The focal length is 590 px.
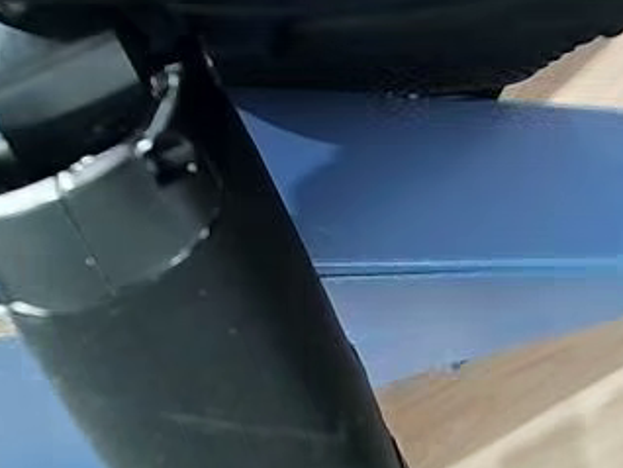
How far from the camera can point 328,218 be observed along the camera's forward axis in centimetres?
9.5

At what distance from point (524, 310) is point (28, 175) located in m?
0.090

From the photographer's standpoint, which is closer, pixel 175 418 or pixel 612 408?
pixel 175 418

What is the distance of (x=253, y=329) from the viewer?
6.4cm

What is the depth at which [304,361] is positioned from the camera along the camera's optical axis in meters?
0.068

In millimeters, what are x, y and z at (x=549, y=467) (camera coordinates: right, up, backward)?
(223, -219, -554)

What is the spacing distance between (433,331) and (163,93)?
7.8 centimetres

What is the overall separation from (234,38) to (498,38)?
0.030 meters

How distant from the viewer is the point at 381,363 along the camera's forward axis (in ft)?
0.416

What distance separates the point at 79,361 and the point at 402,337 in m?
0.070

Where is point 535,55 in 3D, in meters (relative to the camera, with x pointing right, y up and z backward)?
(0.028, 0.022, -0.075)

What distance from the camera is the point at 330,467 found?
0.072 m

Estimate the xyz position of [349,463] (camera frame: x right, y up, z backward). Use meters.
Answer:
(0.005, -0.028, -0.073)

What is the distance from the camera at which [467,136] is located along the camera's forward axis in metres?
0.105

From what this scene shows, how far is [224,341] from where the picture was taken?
0.063 meters

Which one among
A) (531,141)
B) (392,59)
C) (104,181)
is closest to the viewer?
(104,181)

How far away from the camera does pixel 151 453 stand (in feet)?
0.224

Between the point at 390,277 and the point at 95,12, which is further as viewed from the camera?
the point at 390,277

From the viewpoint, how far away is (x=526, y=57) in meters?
0.075

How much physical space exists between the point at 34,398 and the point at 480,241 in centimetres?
8.7

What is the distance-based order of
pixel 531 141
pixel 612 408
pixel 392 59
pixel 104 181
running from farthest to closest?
pixel 612 408, pixel 531 141, pixel 392 59, pixel 104 181

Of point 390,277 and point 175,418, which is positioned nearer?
point 175,418
